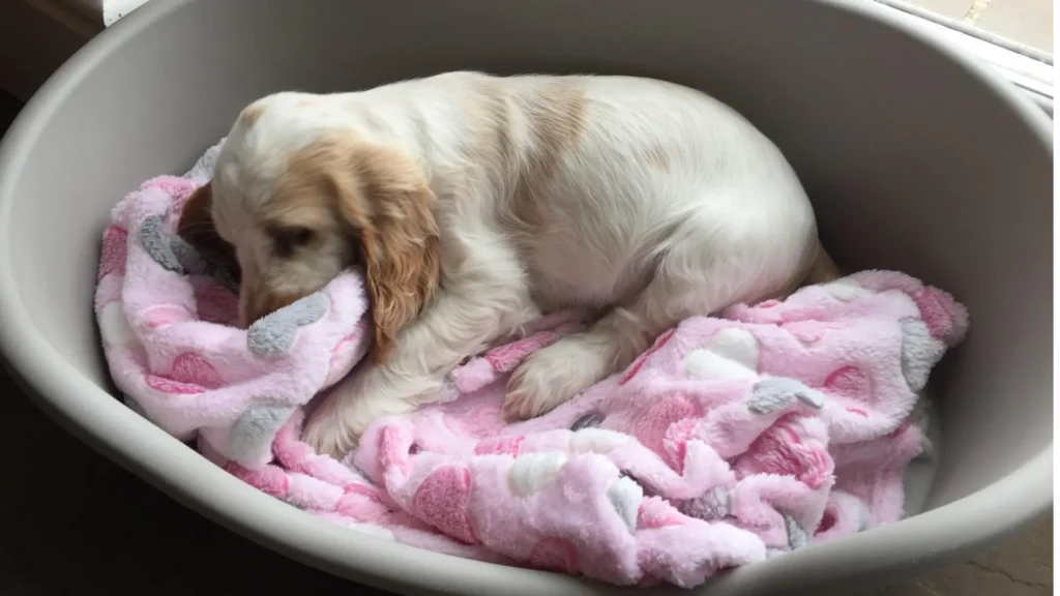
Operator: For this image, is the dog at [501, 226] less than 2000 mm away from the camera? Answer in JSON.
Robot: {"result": true}
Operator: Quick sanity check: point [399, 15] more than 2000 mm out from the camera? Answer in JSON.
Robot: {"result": false}
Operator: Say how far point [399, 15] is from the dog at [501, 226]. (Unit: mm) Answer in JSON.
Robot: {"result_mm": 195}
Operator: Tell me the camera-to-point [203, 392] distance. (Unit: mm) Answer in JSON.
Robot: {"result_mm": 741}
